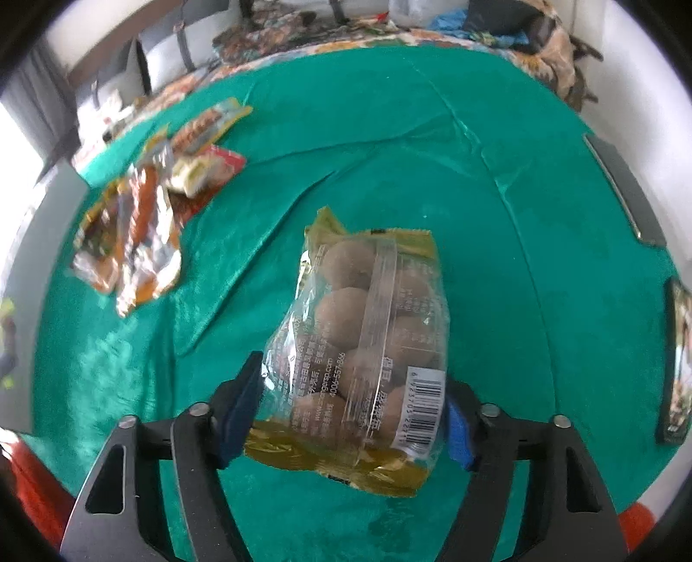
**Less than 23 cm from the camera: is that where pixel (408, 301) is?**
yes

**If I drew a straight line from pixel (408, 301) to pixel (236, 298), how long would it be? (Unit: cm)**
11.4

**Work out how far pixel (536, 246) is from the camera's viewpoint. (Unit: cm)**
14.9

